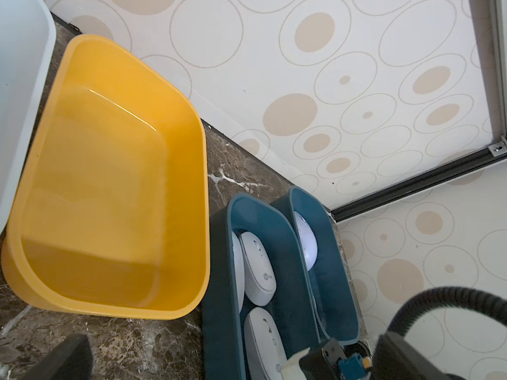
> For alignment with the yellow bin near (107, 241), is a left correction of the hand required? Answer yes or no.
yes
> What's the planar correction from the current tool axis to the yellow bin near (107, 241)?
left 11.6 centimetres, down 7.7 centimetres
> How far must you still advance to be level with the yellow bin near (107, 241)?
around 15.8 centimetres
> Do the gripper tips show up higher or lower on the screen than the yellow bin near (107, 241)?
lower
